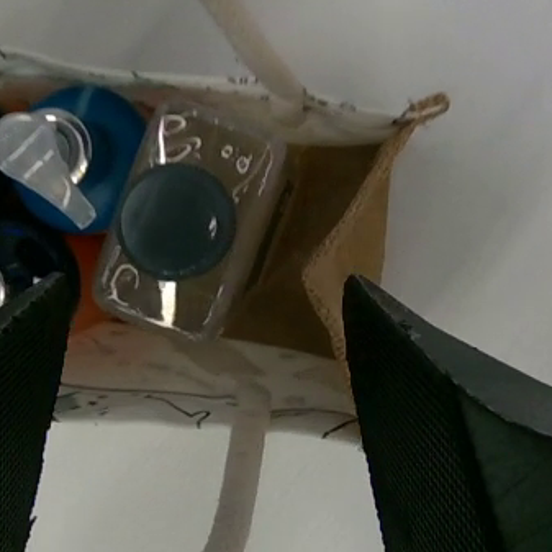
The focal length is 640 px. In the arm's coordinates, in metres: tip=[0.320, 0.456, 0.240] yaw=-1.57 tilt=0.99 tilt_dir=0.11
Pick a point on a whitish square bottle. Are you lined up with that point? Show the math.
Whitish square bottle: pixel (184, 225)
Going straight down, the gripper lands at: (230, 278)
Offset right in the image ≈ -0.011 m
Offset up in the image ≈ 0.015 m
Image right, in the arm's axes = (cos(yaw), sin(yaw)) = (cos(-1.57), sin(-1.57)) = (0.001, -1.000)
Image up, in the arm's axes = (-sin(yaw), cos(yaw)) = (1.000, 0.001)
Move = offset right × image right + offset up × image up = -0.011 × (0.001, -1.000) + 0.015 × (1.000, 0.001) = (0.015, 0.011) m
Goal = tip + move = (0.320, 0.456) + (0.015, 0.011) = (0.335, 0.467) m
Length of the move = √(0.015² + 0.011²) = 0.019 m
Lined up (within 0.02 m)? 0.019 < 0.02, so yes
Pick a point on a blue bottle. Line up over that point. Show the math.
Blue bottle: pixel (89, 133)
Going straight down, the gripper lands at: (230, 278)
Offset right in the image ≈ -0.051 m
Offset up in the image ≈ 0.049 m
Image right, in the arm's axes = (cos(yaw), sin(yaw)) = (cos(-1.57), sin(-1.57)) = (0.001, -1.000)
Image up, in the arm's axes = (-sin(yaw), cos(yaw)) = (1.000, 0.001)
Move = offset right × image right + offset up × image up = -0.051 × (0.001, -1.000) + 0.049 × (1.000, 0.001) = (0.049, 0.051) m
Goal = tip + move = (0.320, 0.456) + (0.049, 0.051) = (0.369, 0.507) m
Length of the move = √(0.049² + 0.051²) = 0.071 m
Already lined up (within 0.02 m)? 0.071 ≥ 0.02, so no
